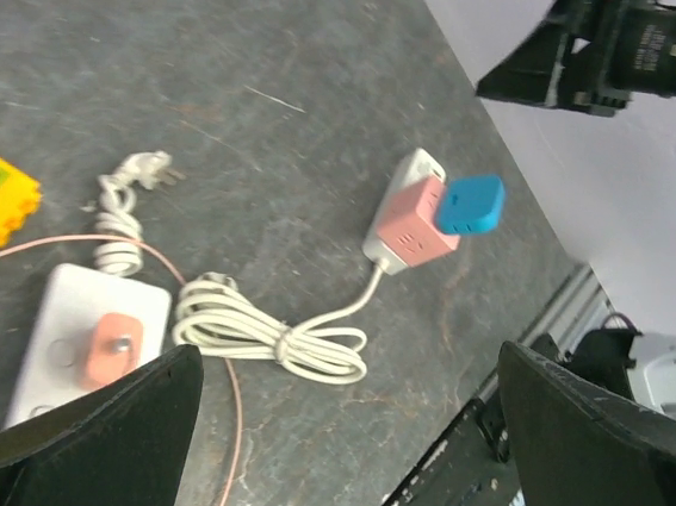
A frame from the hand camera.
Sweeping upward from the bottom border of the picture, would the blue plug be reached after the white power strip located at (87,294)?
Answer: Yes
If this photo were printed on thin paper and viewed from the printed side, on which side would the white power strip be: right or left?
Answer: Left
If a grasp were aimed at the exact centre of this view, on which side of the gripper would the blue plug be, right or left?
Answer: Right
In a horizontally mirrored copy of this shot, the white power strip sits on which side of the blue plug, right or left?
Answer: Right
